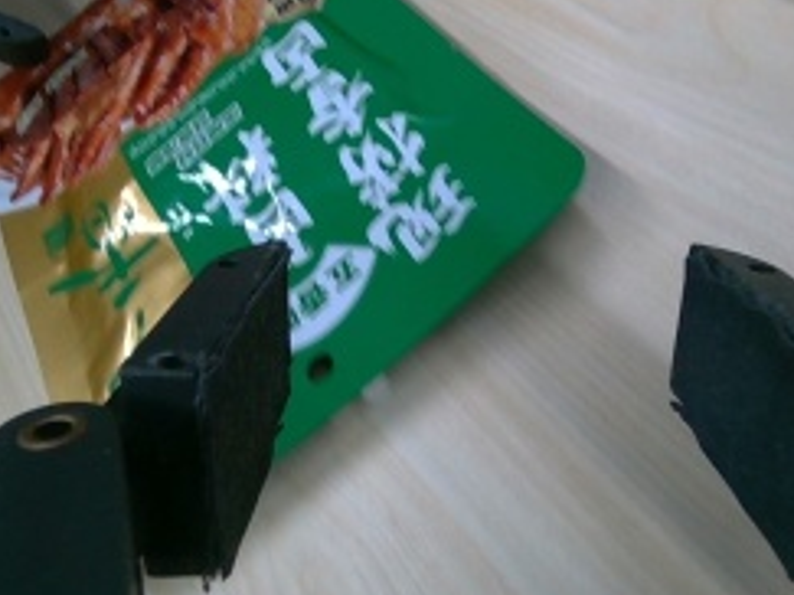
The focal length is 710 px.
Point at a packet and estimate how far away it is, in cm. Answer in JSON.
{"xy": [249, 109], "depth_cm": 22.5}
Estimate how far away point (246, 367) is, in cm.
8.0
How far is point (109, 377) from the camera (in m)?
0.210
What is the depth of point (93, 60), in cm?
27.2
